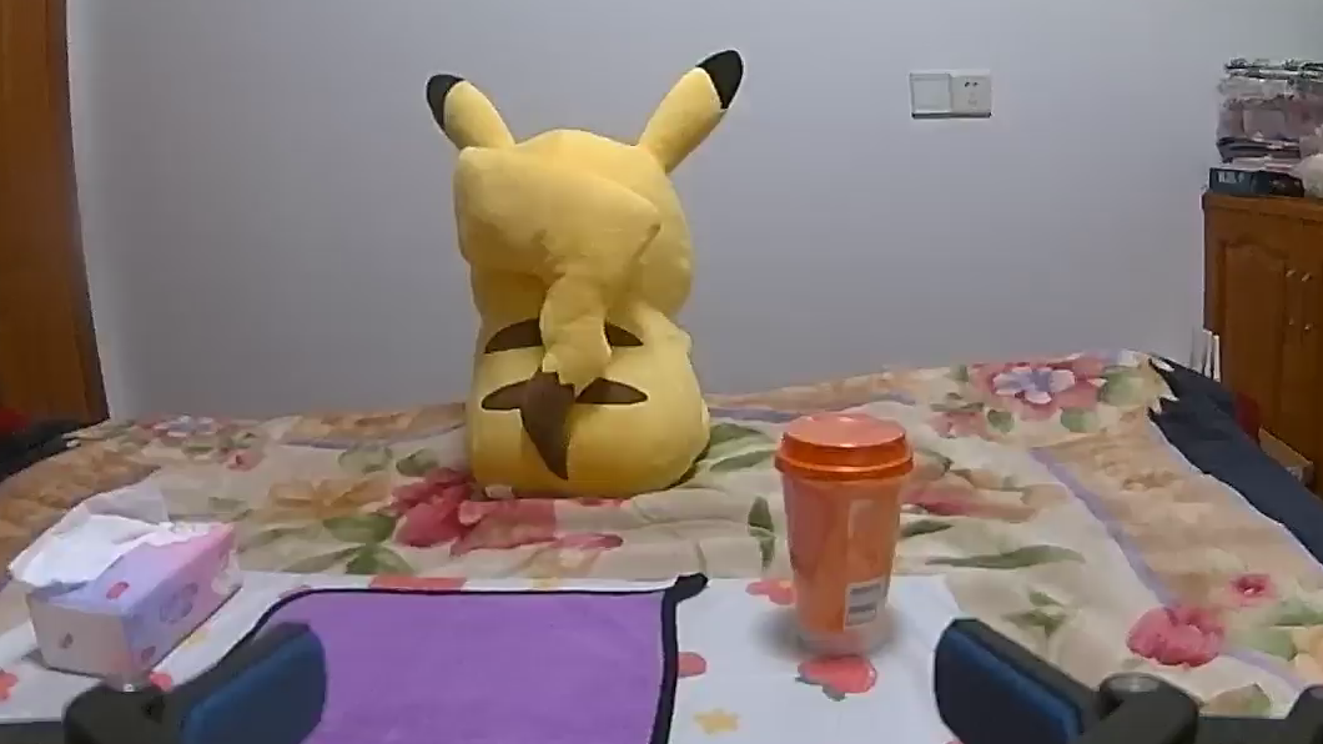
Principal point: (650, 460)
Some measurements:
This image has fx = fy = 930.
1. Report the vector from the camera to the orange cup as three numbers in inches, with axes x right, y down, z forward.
4.6, 1.1, 19.8
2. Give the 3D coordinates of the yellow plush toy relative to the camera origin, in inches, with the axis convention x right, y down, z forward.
-2.3, -6.5, 31.7
